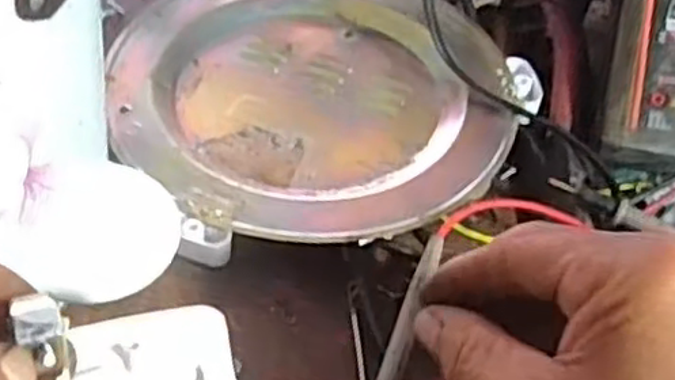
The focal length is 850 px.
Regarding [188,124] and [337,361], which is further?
[188,124]

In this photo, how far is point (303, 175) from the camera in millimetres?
405

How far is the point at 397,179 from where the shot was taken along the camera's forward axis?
15.83 inches

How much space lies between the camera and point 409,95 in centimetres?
44.8

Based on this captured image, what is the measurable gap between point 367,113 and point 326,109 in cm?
2.1

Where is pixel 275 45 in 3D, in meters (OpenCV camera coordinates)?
(-0.035, -0.080, 0.473)

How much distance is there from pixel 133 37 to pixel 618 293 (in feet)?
1.028

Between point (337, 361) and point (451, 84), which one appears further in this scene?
point (451, 84)

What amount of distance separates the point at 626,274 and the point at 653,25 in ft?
0.820

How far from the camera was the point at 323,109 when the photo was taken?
0.443 meters

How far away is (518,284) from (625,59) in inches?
8.18

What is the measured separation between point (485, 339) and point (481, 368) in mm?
11

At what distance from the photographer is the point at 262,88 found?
17.67 inches

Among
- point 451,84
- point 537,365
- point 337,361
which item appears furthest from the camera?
point 451,84

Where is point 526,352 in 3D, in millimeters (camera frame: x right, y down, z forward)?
(54, 47, 247)

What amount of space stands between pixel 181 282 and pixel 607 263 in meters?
0.195

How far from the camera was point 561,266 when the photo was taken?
0.240 meters

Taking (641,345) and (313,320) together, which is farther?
(313,320)

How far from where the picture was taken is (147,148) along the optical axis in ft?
1.311

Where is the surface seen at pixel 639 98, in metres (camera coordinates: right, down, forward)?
(0.147, -0.045, 0.430)

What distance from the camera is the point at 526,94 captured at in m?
0.451

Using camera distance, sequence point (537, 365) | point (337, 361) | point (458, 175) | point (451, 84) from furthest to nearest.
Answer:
1. point (451, 84)
2. point (458, 175)
3. point (337, 361)
4. point (537, 365)

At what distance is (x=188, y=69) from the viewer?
0.451m
